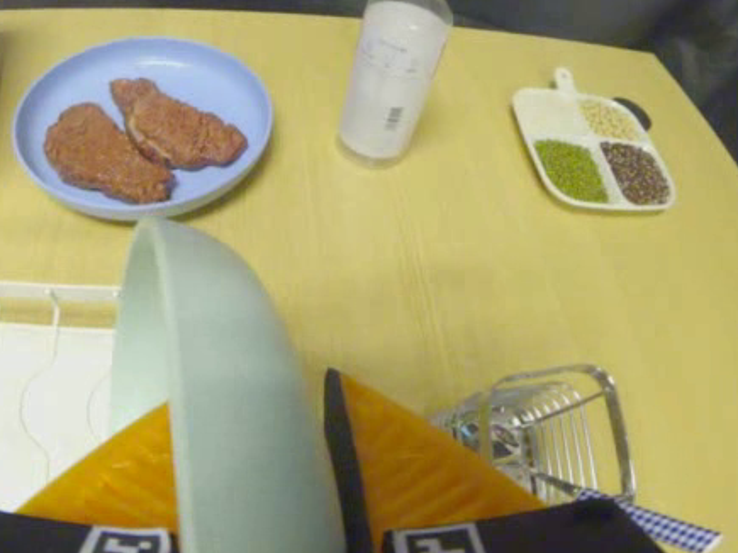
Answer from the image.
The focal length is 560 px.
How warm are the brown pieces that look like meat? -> I can't tell their temperature from a photo.
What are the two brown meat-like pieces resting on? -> A blue plate
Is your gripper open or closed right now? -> Closed around an object
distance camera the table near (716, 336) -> 0.418 m
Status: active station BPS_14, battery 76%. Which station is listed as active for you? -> BPS_14
